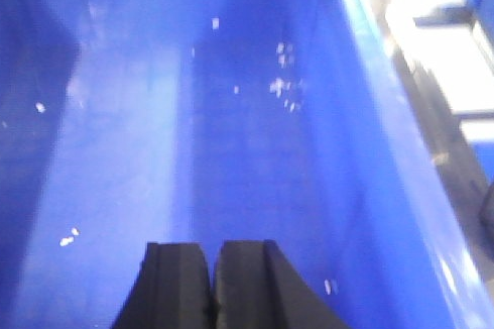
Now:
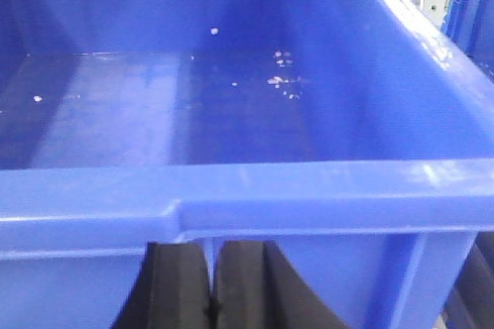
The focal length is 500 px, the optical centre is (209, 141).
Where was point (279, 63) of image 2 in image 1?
[281, 61]
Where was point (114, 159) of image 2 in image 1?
[121, 188]
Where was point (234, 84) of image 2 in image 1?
[236, 90]
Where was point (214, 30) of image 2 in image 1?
[215, 22]
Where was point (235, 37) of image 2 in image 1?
[237, 31]
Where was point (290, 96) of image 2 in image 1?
[292, 106]
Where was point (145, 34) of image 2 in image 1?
[145, 28]
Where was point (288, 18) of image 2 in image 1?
[292, 18]
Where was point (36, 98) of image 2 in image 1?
[39, 106]
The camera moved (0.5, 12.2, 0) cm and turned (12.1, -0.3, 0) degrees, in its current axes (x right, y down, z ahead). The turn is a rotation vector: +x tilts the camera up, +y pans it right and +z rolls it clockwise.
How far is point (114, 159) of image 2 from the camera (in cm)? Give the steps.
Same point in image 1: (121, 188)
Lens distortion: small
Without the rotation = (121, 188) rotated by (-12.1, 0.3, 0) degrees = (120, 298)
Parallax in y = 298 - 159 = 139 px
Pixels from centre = 298 - 141 = 157 px
Depth = (focal length * move down - pixels from centre * move ahead) / parallax = (500 * 12.2 - 157 * 0) / 139 = (6100 - 0) / 139 = 6100 / 139 = 43.9 cm
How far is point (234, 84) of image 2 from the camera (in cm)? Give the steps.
Same point in image 1: (236, 90)
Lens distortion: small
Without the rotation = (236, 90) rotated by (-12.1, 0.3, 0) degrees = (239, 196)
Parallax in y = 196 - 84 = 112 px
Pixels from centre = 196 - 141 = 55 px
Depth = (focal length * move down - pixels from centre * move ahead) / parallax = (500 * 12.2 - 55 * 0) / 112 = (6100 - 0) / 112 = 6100 / 112 = 54.5 cm
